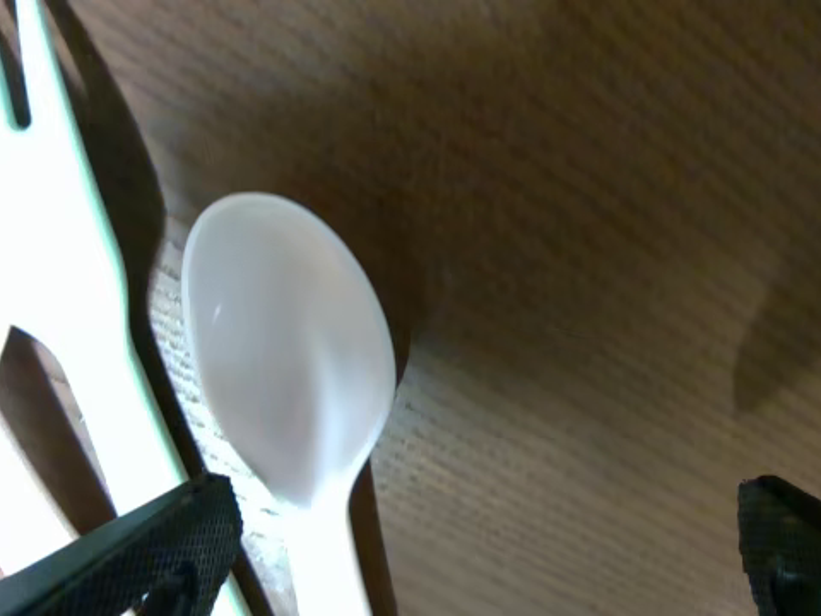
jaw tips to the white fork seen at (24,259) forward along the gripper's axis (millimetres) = 5
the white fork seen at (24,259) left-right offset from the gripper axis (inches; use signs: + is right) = -3
